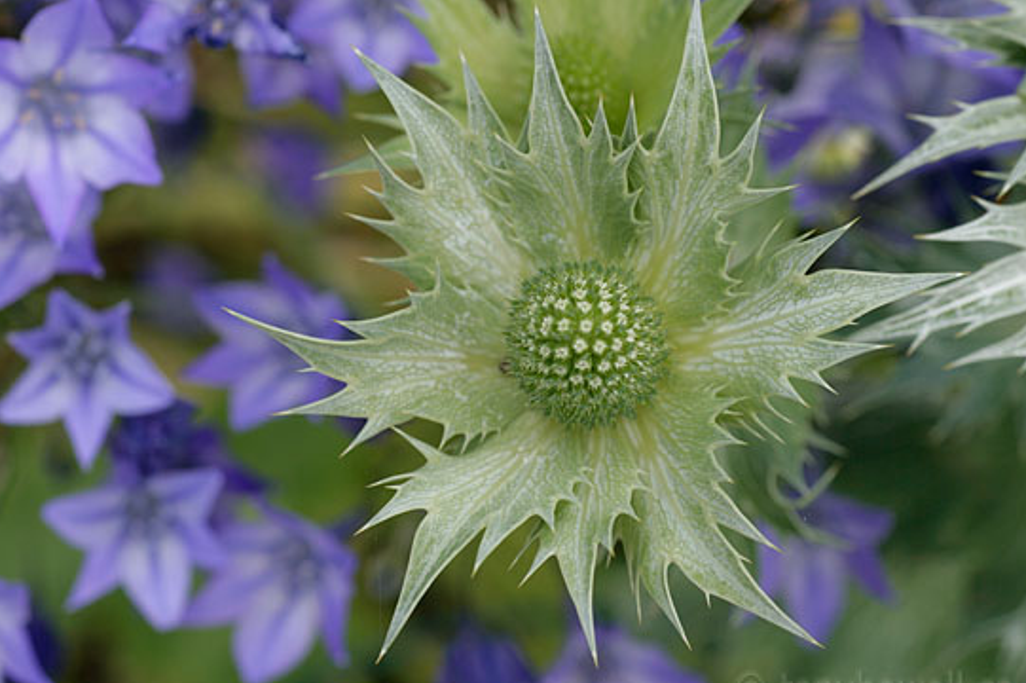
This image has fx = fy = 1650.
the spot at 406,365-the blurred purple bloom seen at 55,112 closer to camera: spot at 406,365
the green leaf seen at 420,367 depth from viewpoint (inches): 9
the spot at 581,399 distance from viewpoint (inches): 9
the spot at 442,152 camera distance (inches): 9
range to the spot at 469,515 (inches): 9
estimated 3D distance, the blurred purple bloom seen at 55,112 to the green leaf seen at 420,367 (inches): 4
